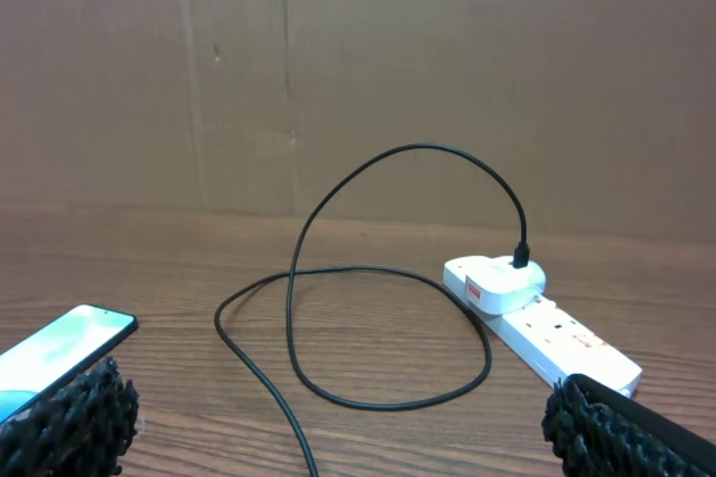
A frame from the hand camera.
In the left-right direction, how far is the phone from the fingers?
25.8 centimeters left
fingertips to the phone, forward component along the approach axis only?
19.7 centimeters
